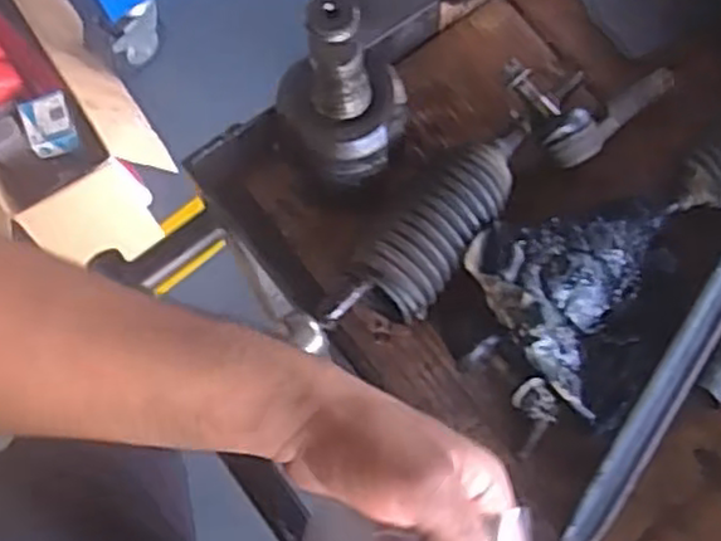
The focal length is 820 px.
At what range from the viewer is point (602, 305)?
536 millimetres

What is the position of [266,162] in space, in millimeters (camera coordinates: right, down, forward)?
(-67, -77, 598)

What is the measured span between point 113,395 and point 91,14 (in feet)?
4.324

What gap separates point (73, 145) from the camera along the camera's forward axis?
1.369 meters

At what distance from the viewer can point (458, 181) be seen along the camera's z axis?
20.98 inches

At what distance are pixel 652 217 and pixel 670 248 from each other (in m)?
0.031

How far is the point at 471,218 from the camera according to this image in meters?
0.537

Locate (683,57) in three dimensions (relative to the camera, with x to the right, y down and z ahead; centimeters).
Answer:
(25.5, -16.8, 63.5)

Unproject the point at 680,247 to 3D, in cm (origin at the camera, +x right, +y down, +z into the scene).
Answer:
(22.5, -1.6, 56.6)

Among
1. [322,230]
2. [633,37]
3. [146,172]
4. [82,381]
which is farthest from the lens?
[146,172]

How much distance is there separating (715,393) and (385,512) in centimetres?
27.8

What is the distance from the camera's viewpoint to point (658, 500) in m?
0.524

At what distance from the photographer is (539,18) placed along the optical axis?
2.107 ft

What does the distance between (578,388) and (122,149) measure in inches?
41.61

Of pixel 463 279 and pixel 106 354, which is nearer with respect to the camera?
pixel 106 354

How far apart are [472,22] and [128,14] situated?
38.84 inches

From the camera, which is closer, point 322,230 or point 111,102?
point 322,230

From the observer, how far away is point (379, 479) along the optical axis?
33.2 centimetres

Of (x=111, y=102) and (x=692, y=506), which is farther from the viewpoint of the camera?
(x=111, y=102)

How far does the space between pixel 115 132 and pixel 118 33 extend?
0.655 feet

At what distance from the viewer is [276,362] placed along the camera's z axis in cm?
36.1

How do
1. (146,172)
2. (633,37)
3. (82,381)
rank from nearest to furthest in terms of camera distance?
(82,381), (633,37), (146,172)

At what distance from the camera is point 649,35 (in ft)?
2.119
